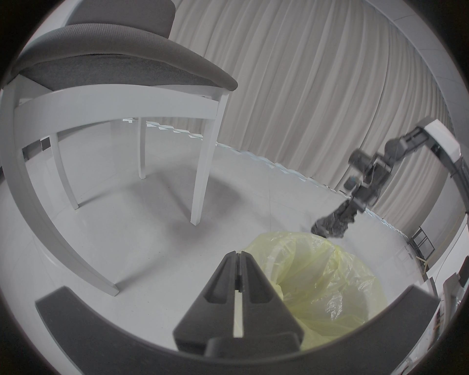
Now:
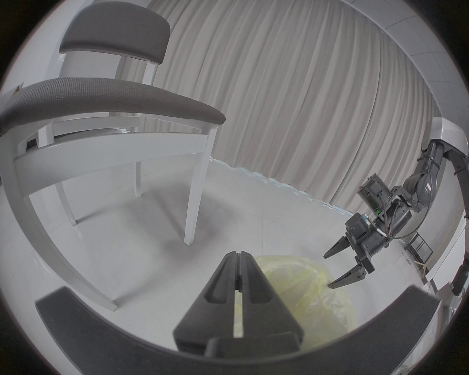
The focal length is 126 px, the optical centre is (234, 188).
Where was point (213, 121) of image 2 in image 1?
[224, 85]
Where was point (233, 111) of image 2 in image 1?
[239, 93]
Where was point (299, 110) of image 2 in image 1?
[307, 93]
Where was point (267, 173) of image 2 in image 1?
[274, 158]
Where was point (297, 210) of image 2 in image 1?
[304, 195]
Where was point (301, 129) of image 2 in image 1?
[309, 113]
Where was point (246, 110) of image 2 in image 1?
[252, 93]
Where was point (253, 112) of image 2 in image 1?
[259, 94]
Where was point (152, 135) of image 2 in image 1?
[162, 91]
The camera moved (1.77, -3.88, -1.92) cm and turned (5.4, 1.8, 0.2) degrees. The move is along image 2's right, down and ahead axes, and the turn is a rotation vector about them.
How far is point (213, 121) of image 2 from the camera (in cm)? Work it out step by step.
In image 1: (224, 85)
Lens distortion: too large to triangulate
Depth ≈ 22.0 cm
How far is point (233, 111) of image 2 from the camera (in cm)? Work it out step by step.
In image 1: (239, 93)
Lens distortion: too large to triangulate
Depth ≈ 114.2 cm
